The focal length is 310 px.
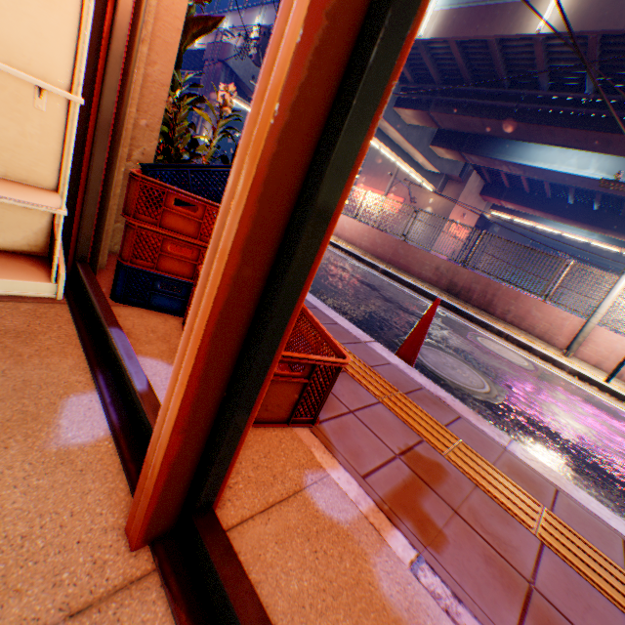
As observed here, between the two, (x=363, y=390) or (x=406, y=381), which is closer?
(x=363, y=390)

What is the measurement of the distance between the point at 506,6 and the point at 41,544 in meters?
18.4

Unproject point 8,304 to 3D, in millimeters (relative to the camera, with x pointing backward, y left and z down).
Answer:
(-1529, 1489, -41)

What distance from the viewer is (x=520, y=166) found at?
1938cm

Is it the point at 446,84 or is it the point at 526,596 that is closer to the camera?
the point at 526,596

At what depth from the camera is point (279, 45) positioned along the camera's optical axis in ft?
1.62

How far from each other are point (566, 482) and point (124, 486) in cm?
264

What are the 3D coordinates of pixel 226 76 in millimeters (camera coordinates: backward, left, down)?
(-25109, 6944, -18950)

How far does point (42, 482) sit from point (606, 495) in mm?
3837

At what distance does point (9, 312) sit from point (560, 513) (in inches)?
121

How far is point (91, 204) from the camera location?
72.6 inches

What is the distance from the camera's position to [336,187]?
0.60 metres

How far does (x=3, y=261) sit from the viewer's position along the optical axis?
1.70 metres

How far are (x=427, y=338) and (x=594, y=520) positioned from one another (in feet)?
10.9

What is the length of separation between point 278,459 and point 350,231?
42.9 ft

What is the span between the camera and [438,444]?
1.91 meters

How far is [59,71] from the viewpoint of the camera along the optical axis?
62.6 inches

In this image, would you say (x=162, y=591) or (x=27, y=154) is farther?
(x=27, y=154)

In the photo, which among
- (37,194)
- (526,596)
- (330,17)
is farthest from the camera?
(37,194)

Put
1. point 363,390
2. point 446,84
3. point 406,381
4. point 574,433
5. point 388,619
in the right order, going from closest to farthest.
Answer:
point 388,619
point 363,390
point 406,381
point 574,433
point 446,84

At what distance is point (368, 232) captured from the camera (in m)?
13.0

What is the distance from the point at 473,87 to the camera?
15.6 metres

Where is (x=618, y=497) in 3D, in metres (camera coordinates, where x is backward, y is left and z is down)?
(-2.68, -2.63, 1.59)
